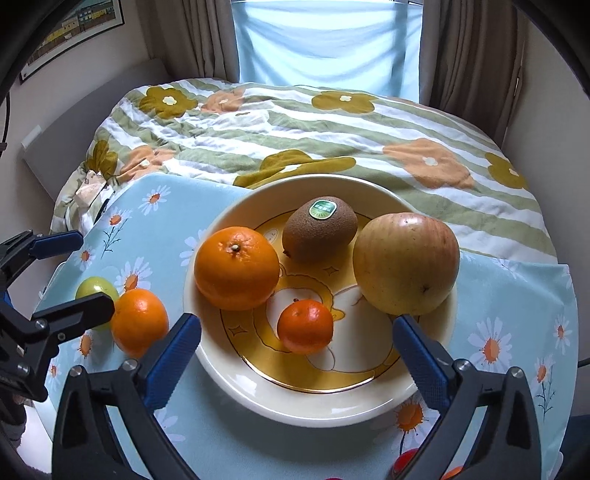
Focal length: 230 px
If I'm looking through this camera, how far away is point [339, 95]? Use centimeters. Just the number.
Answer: 78.2
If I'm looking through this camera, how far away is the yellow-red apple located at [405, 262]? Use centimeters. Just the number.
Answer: 10.9
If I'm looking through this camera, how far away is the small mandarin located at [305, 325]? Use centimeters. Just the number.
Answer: 12.8
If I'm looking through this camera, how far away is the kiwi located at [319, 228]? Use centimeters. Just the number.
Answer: 16.1
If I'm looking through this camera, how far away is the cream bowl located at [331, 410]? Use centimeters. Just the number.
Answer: 10.8
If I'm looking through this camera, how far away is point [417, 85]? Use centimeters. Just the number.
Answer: 89.8
